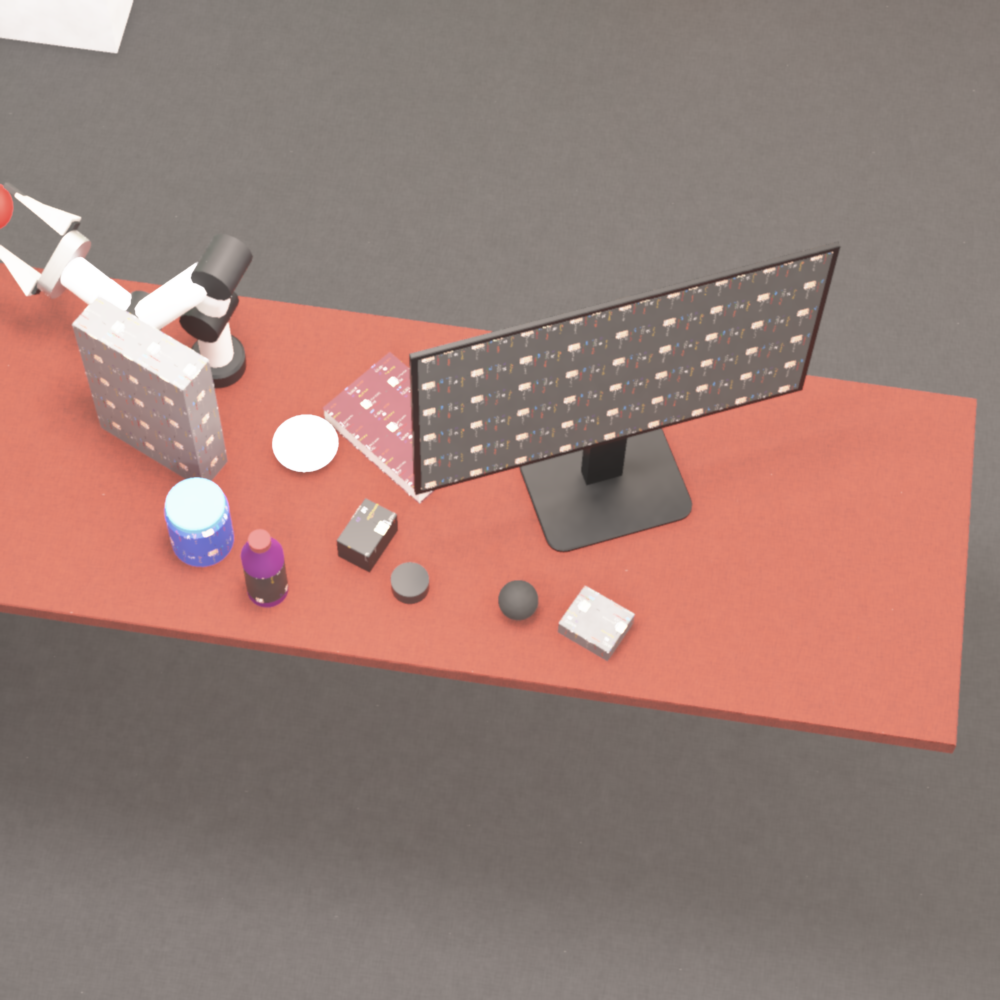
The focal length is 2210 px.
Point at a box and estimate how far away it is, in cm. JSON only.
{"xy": [596, 623], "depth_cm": 304.8}
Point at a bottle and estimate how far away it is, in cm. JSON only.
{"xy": [264, 569], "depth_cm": 298.9}
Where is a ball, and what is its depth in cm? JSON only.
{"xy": [518, 600], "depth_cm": 303.7}
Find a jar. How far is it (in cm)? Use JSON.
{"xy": [199, 522], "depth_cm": 302.0}
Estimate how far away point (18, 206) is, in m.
4.33
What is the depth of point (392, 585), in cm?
307.6
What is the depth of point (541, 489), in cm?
317.1
